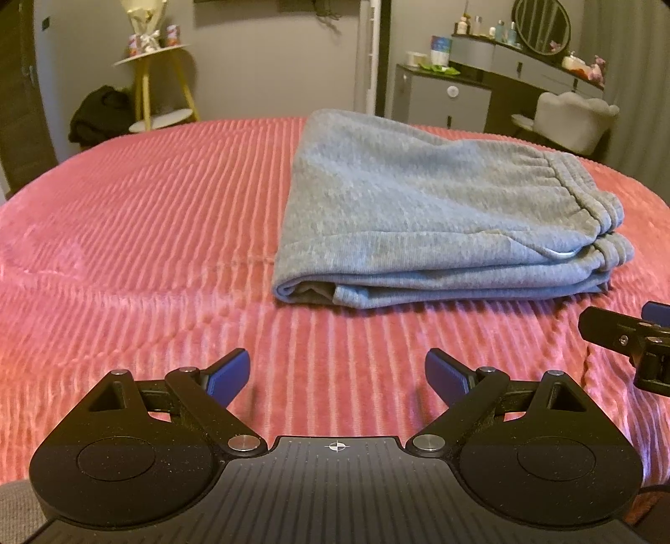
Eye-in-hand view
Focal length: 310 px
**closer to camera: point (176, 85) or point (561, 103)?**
Closer: point (561, 103)

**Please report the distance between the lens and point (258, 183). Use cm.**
It's about 34 cm away.

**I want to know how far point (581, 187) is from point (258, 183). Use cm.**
About 35 cm, straight-line.

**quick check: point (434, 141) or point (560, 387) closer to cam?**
The closer one is point (560, 387).

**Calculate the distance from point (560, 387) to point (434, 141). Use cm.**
approx 30 cm

